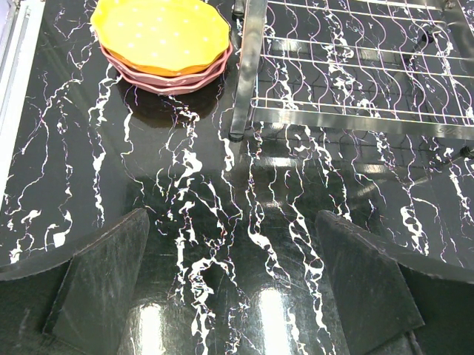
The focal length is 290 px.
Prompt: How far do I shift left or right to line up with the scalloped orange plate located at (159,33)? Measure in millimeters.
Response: left: 118 millimeters

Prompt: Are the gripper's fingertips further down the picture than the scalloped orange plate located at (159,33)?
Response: yes

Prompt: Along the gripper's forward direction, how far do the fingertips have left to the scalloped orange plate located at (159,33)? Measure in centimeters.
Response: 36.3 centimeters

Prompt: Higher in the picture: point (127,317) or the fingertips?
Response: the fingertips

